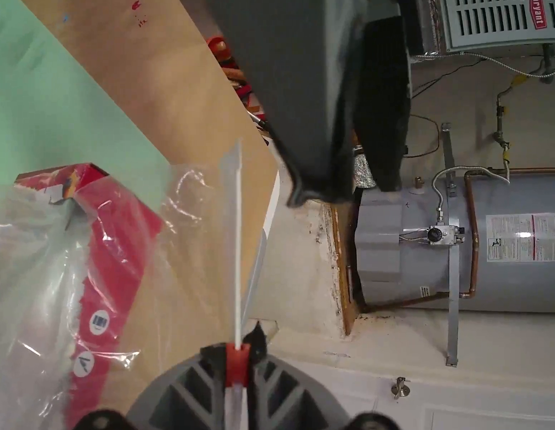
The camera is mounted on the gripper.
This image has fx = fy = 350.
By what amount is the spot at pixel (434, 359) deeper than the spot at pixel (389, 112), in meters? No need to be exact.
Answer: Roughly 1.28 m
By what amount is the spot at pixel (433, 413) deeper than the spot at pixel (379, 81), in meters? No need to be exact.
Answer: Roughly 1.03 m
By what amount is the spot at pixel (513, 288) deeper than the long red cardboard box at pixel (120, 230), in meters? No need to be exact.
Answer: Roughly 1.21 m
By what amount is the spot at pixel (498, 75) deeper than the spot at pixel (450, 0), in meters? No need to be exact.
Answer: Roughly 0.59 m
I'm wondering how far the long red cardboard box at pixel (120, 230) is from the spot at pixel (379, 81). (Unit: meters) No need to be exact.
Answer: Roughly 0.15 m
